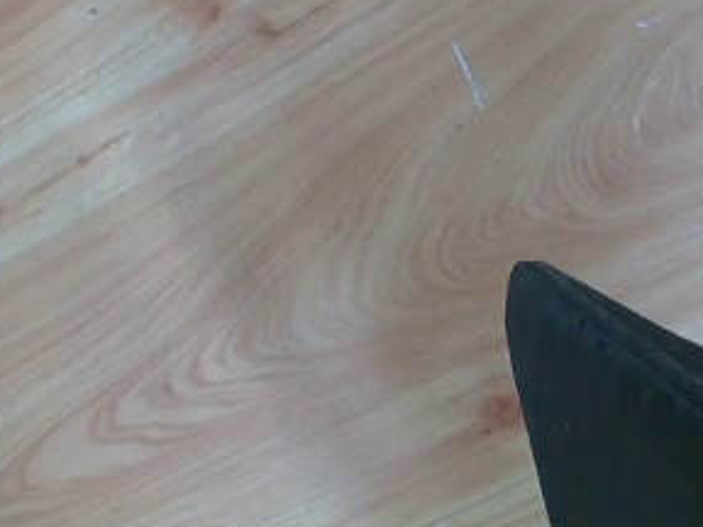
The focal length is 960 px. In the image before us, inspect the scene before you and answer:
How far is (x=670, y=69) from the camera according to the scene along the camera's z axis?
29.5cm

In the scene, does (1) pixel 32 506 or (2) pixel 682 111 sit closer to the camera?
(2) pixel 682 111

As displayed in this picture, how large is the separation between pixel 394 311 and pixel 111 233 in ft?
0.32

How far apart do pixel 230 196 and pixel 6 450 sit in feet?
0.39

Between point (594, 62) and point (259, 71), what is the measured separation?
104 mm

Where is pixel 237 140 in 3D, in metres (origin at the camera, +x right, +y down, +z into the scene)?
(-0.037, -0.040, 0.309)

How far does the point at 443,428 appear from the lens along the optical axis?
1.018 ft

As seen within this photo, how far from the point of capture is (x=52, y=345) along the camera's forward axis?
32.0cm

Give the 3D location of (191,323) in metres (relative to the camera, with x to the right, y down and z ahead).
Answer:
(-0.053, 0.019, 0.315)

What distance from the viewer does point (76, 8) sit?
310 millimetres

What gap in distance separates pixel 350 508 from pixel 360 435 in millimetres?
23

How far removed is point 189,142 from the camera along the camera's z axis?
12.23 inches

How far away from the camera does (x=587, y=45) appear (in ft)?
0.97

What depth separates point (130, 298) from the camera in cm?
31.7

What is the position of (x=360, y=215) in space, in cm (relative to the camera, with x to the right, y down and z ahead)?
(0.2, -1.6, 30.7)

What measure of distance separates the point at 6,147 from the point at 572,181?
0.614 ft

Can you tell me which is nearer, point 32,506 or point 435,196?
point 435,196

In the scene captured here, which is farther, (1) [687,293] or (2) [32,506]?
(2) [32,506]

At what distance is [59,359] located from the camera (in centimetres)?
32.0

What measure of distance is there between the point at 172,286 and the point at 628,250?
143mm

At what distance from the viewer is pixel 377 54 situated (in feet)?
0.99
